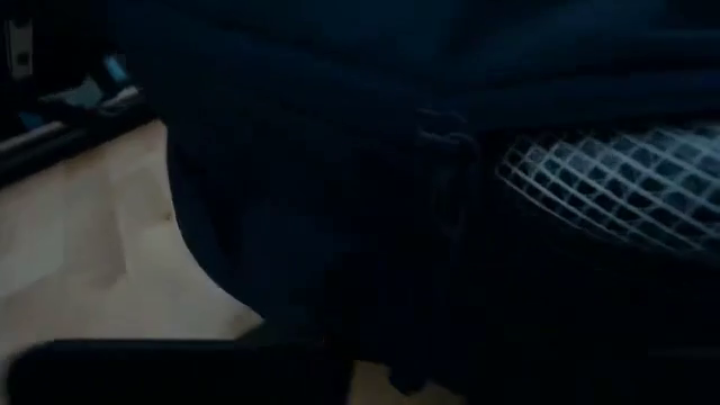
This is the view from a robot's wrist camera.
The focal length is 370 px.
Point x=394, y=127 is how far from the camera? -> 73 millimetres
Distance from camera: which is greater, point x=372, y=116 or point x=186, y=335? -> point x=186, y=335
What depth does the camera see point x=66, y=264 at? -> 282 millimetres
